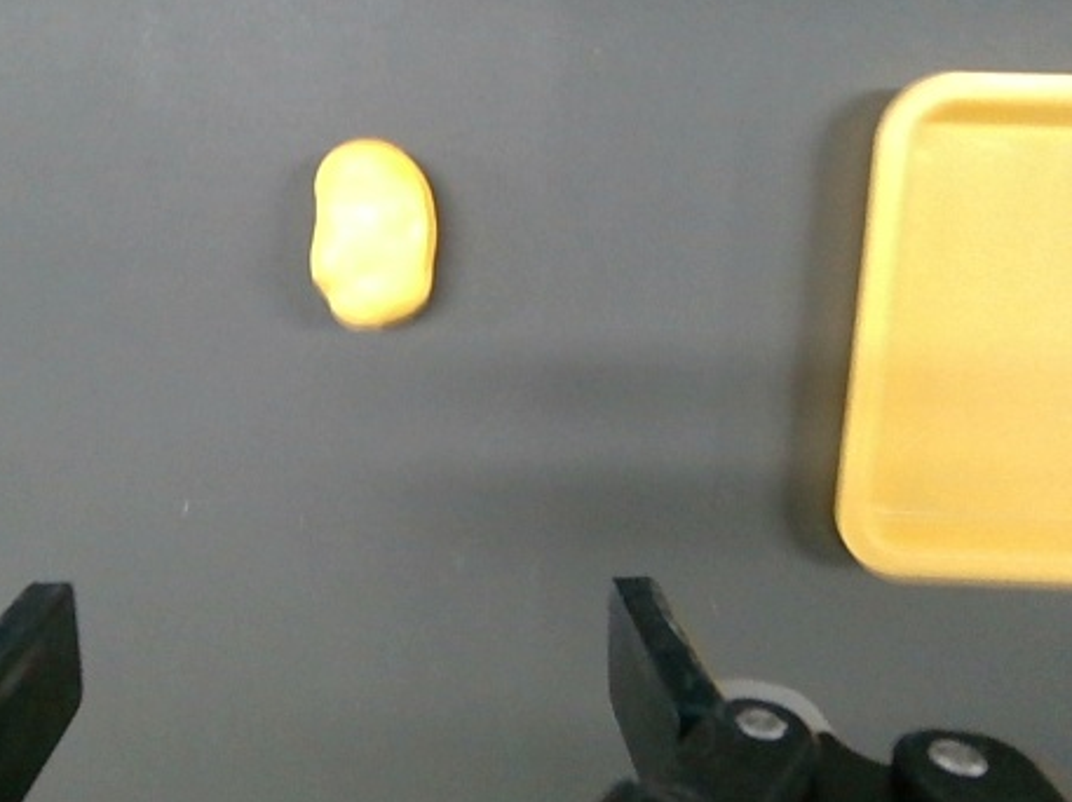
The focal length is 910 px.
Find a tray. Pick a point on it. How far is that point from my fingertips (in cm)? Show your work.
Where the fingertips would meet: pixel (346, 639), depth ≈ 16.4 cm
Tray: pixel (993, 463), depth ≈ 49.0 cm
Forward = object depth − fingertip depth = 49.0 − 16.4 = 32.6 cm
Right of the fingertips ≈ 33.1 cm
Down from the fingertips ≈ 2.9 cm
Distance = √(forward² + right² + down²) = √(32.6² + 33.1² + 2.9²) = 46.5 cm
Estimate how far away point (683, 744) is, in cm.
10.7
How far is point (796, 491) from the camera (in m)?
0.501
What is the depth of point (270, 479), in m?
0.513
